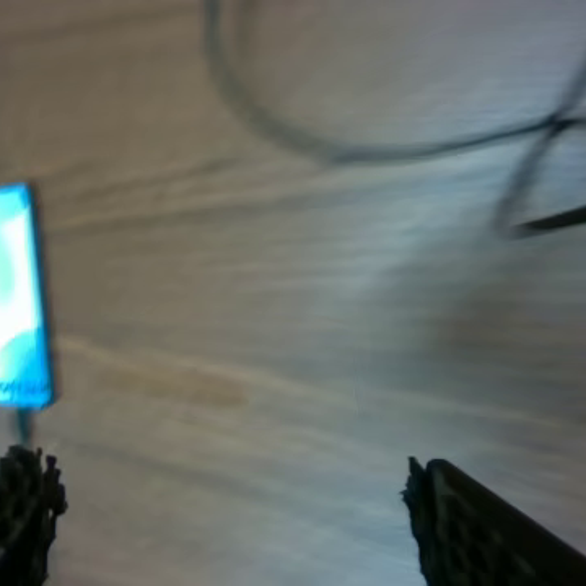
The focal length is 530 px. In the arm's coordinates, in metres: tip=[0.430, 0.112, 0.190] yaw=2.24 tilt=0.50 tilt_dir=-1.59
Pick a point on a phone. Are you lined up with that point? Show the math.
Phone: pixel (2, 297)
Spot straight below the gripper: (395, 317)
Error right in the image ≈ -0.276 m
Error up in the image ≈ -0.004 m
Image right, in the arm's axes = (cos(yaw), sin(yaw)) = (cos(2.24), sin(2.24)) = (-0.620, 0.784)
Image up, in the arm's axes = (-sin(yaw), cos(yaw)) = (-0.784, -0.620)
Move = error right * image right + error up * image up = -0.276 * (-0.620, 0.784) + (-0.004) * (-0.784, -0.620) = (0.174, -0.214) m
Target = tip + move = (0.430, 0.112) + (0.174, -0.214) = (0.604, -0.102) m
Length of the move = sqrt(0.174^2 + (-0.214)^2) = 0.276 m
Lined up (within 0.02 m)? 0.276 >= 0.02, so no
